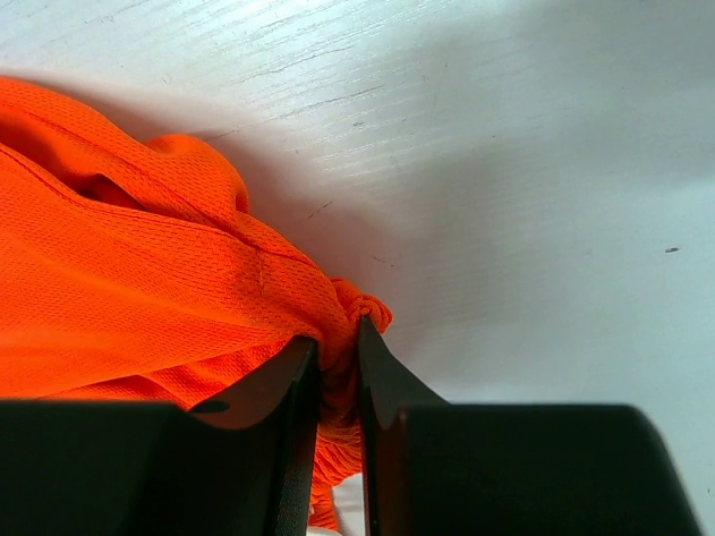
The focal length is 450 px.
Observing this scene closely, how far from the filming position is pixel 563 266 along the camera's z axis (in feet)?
0.54

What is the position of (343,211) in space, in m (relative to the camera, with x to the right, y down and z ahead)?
(-0.005, -0.021, 0.163)

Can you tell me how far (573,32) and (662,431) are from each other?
18.0cm

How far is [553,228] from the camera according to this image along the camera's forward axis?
15.6cm

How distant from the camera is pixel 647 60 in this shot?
0.417 feet

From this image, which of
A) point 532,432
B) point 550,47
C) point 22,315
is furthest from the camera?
point 22,315

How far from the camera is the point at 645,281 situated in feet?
0.53

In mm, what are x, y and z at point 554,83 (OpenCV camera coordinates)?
(59, -56, 133)

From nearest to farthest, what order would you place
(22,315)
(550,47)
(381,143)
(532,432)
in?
(532,432) < (550,47) < (381,143) < (22,315)

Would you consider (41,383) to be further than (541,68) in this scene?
Yes

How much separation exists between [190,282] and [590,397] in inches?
6.86

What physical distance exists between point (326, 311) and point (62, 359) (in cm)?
12.3

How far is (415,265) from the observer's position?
0.17m

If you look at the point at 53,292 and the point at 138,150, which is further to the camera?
the point at 53,292

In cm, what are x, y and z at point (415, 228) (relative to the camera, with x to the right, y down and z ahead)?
(2.1, -1.5, 16.3)

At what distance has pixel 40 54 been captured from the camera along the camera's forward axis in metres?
0.15

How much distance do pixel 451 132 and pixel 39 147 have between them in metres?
0.13

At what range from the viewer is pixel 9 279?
0.548 feet

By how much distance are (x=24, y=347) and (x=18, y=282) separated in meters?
0.03

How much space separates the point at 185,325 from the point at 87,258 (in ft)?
0.13

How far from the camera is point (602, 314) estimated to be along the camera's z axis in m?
0.17

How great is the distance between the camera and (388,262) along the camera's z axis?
172 millimetres

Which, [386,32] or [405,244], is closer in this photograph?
[386,32]
